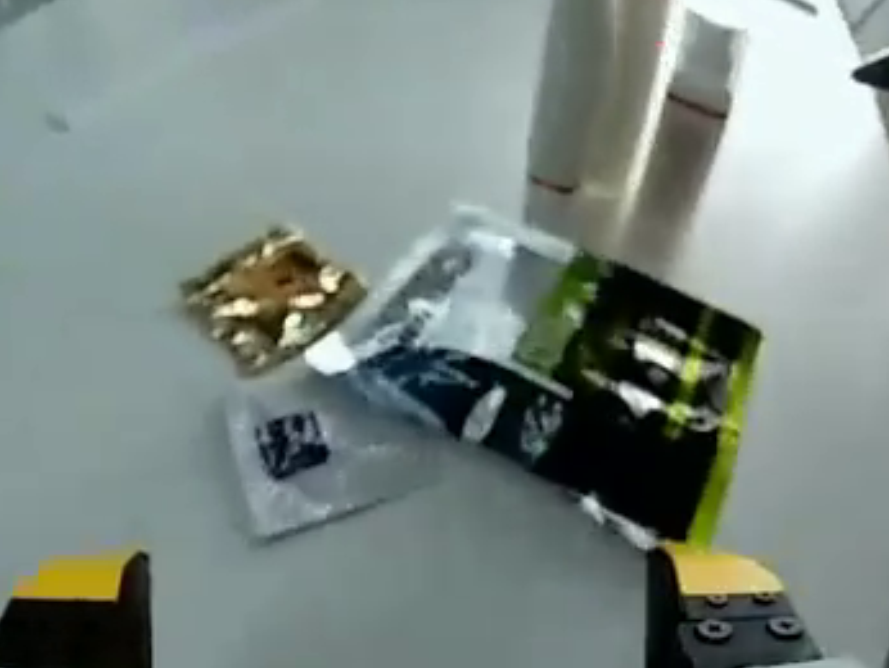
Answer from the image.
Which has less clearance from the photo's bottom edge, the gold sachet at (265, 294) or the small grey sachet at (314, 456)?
The small grey sachet.
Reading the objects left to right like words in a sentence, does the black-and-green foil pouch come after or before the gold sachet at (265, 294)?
After.
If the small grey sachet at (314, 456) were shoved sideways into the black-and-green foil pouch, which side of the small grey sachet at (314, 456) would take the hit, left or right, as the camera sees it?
Right.
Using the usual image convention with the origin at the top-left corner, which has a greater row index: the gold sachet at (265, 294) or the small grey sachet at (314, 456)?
The small grey sachet.
